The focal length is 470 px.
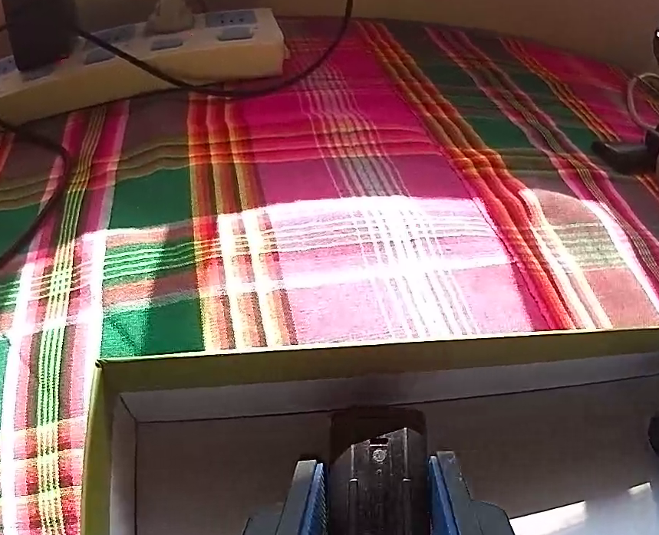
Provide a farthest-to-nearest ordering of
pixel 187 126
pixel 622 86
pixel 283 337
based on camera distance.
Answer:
pixel 622 86, pixel 187 126, pixel 283 337

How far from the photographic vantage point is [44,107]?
0.24 m

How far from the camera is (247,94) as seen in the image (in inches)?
10.31

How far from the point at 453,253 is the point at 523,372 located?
6.7cm

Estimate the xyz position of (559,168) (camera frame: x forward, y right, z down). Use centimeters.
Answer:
(24.9, 13.1, -6.2)

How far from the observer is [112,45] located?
0.26 m

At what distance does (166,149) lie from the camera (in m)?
0.22

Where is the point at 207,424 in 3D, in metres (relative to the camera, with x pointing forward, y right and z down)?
(0.129, -0.036, 0.044)

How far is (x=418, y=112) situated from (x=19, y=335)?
235 millimetres

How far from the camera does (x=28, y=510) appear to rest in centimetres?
10.7

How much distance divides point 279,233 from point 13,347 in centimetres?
11.2

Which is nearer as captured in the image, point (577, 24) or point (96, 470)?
point (96, 470)

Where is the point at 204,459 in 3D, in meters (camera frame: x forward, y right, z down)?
(0.123, -0.036, 0.053)

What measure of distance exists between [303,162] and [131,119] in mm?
106

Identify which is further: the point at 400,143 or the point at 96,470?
the point at 400,143

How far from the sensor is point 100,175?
0.677 ft

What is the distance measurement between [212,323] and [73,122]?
17.9cm

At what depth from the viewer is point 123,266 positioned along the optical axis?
6.62 inches

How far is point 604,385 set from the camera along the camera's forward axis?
0.15 m

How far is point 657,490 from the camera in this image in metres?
0.12

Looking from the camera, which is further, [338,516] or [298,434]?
[298,434]

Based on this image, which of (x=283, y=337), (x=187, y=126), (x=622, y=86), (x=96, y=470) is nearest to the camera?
(x=96, y=470)

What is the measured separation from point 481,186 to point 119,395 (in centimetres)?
18.7
